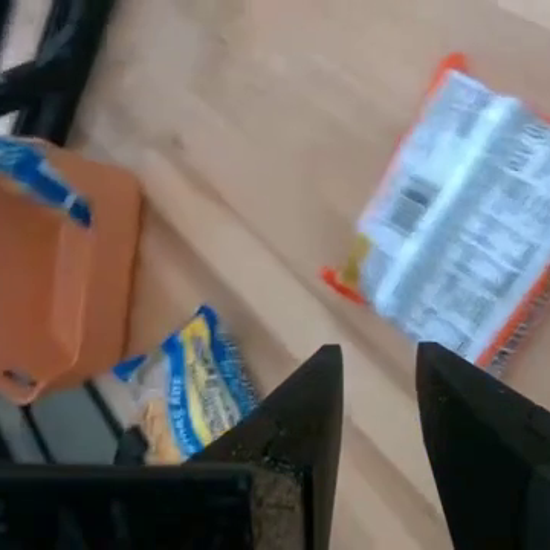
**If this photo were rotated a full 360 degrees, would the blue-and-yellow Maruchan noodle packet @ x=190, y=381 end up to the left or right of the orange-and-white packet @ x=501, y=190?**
Left.

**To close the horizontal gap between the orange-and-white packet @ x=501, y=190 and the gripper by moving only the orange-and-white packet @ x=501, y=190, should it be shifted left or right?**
Left.

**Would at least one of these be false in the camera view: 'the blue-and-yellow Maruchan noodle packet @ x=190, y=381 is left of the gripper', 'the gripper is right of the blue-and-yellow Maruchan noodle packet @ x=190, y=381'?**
No.

